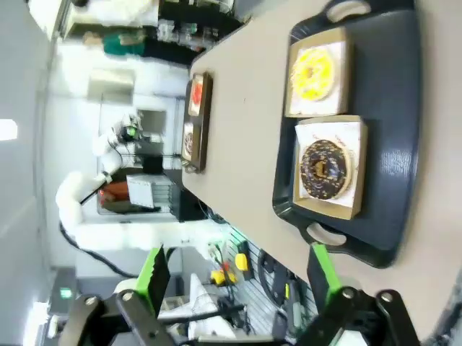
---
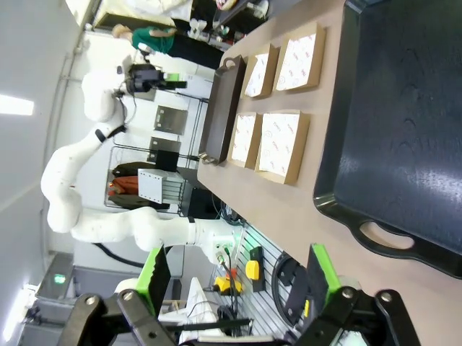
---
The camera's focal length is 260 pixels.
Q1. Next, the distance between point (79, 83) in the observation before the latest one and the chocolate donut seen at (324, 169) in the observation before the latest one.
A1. roughly 4.41 m

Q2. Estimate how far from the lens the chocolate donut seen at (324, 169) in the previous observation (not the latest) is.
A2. Roughly 0.38 m.

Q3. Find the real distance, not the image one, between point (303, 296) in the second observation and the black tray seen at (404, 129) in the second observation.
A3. Close to 0.48 m.

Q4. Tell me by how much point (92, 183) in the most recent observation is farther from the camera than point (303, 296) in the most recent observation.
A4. Estimated 3.34 m.

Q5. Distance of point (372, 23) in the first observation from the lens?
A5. Its depth is about 0.31 m.

